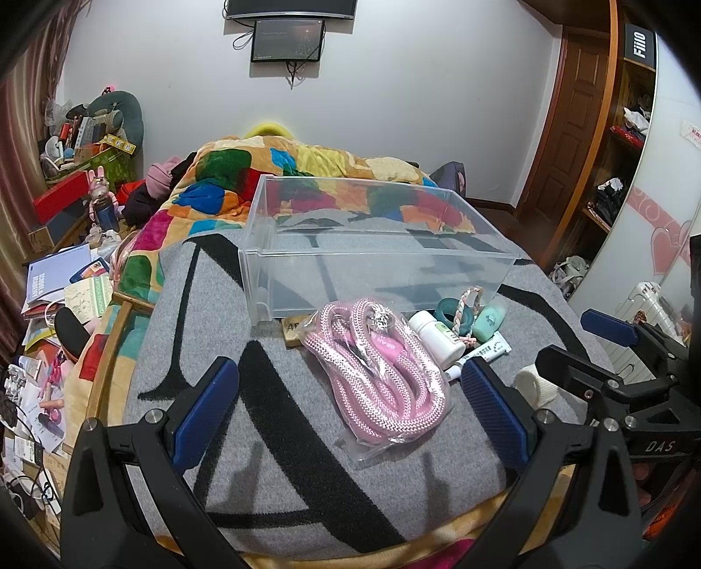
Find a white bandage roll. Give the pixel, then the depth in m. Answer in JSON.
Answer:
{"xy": [532, 387], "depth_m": 0.167}

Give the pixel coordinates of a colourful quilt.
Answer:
(306,170)

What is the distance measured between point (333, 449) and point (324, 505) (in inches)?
1.57

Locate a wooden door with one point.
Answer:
(566, 122)

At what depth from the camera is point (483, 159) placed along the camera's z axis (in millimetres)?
1863

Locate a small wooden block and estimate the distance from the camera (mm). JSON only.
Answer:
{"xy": [294, 335], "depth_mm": 208}

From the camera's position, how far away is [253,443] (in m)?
0.143

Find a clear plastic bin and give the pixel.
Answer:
[438,261]

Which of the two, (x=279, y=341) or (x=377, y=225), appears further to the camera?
(x=377, y=225)

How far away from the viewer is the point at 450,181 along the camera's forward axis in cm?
166.5

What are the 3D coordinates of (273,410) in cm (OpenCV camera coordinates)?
(-5.3, 8.7, 16.4)

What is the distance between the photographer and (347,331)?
195 millimetres

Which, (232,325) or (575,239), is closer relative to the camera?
(232,325)

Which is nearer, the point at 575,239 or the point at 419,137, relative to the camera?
the point at 575,239

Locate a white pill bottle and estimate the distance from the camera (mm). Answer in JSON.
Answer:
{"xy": [438, 337], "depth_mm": 200}

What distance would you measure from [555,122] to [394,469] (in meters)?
2.590

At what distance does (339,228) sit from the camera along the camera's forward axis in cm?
35.0

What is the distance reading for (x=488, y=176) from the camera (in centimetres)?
198.8

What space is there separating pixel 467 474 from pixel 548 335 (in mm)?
198

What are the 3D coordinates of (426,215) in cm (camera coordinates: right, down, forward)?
(10.7, -9.6, 36.1)

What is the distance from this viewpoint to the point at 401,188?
32.7 centimetres

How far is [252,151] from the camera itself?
0.679 m

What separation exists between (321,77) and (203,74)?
732 mm
